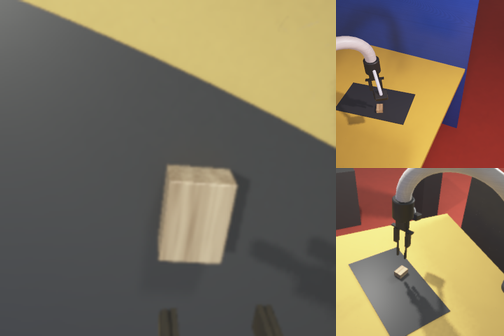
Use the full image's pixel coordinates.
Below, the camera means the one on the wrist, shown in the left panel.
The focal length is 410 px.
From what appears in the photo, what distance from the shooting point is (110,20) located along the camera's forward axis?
0.592 feet

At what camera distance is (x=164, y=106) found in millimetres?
196

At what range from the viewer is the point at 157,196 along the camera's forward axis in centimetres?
21.4

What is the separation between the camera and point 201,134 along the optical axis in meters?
0.202

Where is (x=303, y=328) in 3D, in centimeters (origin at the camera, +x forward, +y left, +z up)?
(26.0, -9.6, -11.2)

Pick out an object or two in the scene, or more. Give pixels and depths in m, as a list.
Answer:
- block (196,213): 0.196 m

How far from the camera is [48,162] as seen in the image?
0.204 metres

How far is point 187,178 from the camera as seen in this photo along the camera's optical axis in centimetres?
19.3

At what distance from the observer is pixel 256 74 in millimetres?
194

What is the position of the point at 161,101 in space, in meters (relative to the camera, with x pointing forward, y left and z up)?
(0.195, 0.003, 0.032)

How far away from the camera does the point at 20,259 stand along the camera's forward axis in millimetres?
226
